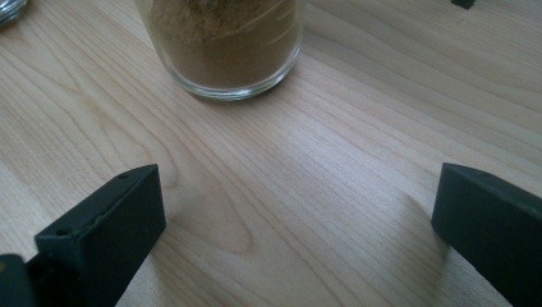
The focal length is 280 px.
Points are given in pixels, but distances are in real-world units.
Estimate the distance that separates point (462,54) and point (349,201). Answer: 7.4 cm.
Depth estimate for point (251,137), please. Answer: 8.8 cm.
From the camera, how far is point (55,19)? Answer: 11.3 cm.
